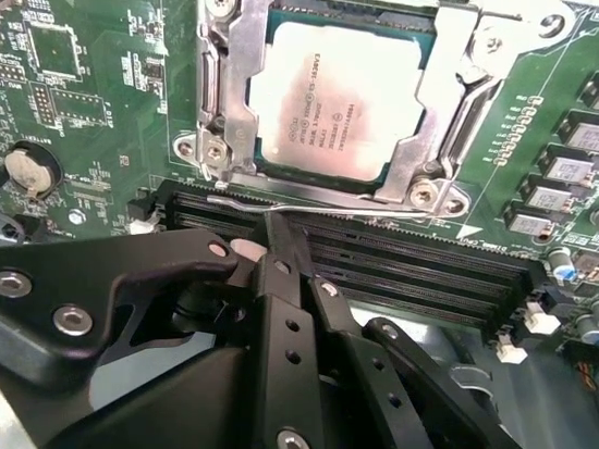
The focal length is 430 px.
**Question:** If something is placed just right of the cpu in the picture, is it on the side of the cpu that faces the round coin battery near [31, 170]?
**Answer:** no

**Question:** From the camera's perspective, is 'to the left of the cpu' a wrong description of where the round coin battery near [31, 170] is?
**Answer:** no

